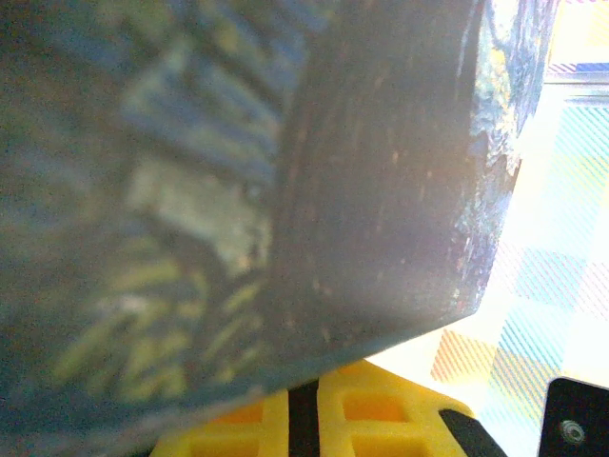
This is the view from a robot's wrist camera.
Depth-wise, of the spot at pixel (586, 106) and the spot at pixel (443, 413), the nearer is the spot at pixel (443, 413).
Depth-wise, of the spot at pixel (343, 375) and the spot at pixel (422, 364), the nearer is the spot at pixel (343, 375).
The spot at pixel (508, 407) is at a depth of 56.6 centimeters.
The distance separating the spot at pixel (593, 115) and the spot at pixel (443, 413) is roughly 78.0 centimeters.
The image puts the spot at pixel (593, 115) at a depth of 63.4 centimeters.
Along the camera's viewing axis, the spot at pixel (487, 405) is 57.9 centimeters out.
